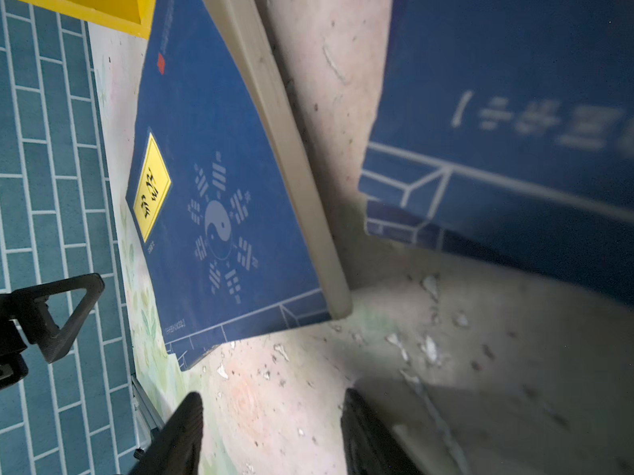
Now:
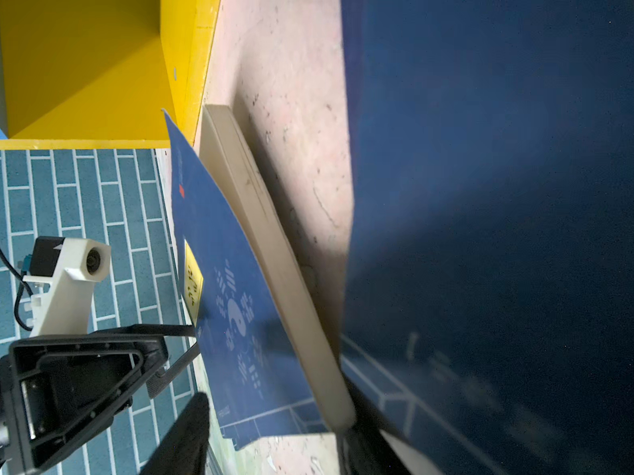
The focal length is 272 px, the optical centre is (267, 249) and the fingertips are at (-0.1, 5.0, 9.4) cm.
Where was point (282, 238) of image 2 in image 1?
[286, 107]
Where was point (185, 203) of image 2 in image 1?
[163, 80]
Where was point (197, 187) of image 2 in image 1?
[189, 48]
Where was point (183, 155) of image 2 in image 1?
[176, 7]
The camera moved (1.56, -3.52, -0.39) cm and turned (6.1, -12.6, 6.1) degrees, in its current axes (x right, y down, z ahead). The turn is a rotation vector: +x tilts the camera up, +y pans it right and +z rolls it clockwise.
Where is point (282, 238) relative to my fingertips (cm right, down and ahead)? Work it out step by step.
In image 1: (286, 107)
Lens distortion: small
With the camera's turn undone = (286, 107) rotated by (-6.1, 12.6, -6.1) degrees = (332, 134)
Shift in y = 134 - 238 = -104 px
Pixels from centre = 134 - 249 = -115 px
Depth = (focal length * move down - pixels from centre * move ahead) / shift = (272 * (-3.52) - (-115) * (-0.39)) / (-104) = (-957.44 - 44.85) / (-104) = -1002.29 / (-104) = 9.6 cm
Right of the camera = (x - centre x) * depth / focal length = (282 - 267) * 9.6 / 272 = 0.5 cm
Down from the camera = (y - centre y) * depth / focal length = (238 - 249) * 9.6 / 272 = -0.4 cm
Offset = (right, down, depth) - fingertips = (0.5, -0.4, 9.6) - (-0.1, 5.0, 9.4) = (0.6, -5.4, 0.2) cm
If I closed now, would that point be between the fingertips? no
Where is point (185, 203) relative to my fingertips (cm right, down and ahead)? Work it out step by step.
In image 1: (163, 80)
Lens distortion: small, but non-square pixels can throw off triangulation
Depth by eye: about 14.4 cm
Right of the camera = (x - centre x) * depth / focal length = (185 - 267) * 14.4 / 272 = -4.3 cm
Down from the camera = (y - centre y) * depth / focal length = (203 - 249) * 14.4 / 272 = -2.4 cm
Offset = (right, down, depth) - fingertips = (-4.3, -2.4, 14.4) - (-0.1, 5.0, 9.4) = (-4.2, -7.4, 5.0) cm
If I closed now, would that point be between the fingertips? no
